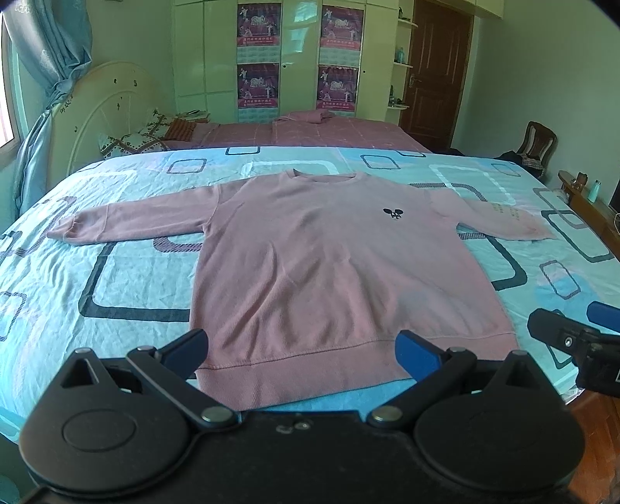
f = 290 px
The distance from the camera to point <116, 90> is 115.1 cm.
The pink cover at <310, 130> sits 176.9 cm from the camera.
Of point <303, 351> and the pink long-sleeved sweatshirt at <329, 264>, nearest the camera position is point <303, 351>.
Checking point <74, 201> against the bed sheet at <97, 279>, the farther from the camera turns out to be point <74, 201>.
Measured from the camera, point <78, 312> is 33.0 cm away.
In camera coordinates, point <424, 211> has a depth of 60.3 cm.
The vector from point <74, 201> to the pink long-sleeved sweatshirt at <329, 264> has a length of 66.7 cm.
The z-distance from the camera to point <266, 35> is 195.5 cm.
